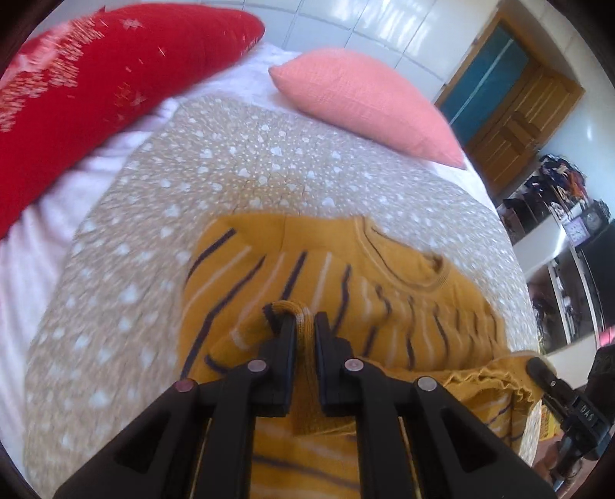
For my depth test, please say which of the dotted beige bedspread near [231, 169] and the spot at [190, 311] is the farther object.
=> dotted beige bedspread near [231, 169]
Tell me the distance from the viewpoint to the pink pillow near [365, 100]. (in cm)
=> 32.4
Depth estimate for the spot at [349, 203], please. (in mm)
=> 298
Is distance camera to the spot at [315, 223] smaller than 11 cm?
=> No
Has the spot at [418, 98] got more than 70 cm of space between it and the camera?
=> No
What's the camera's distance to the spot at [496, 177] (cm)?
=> 178.1
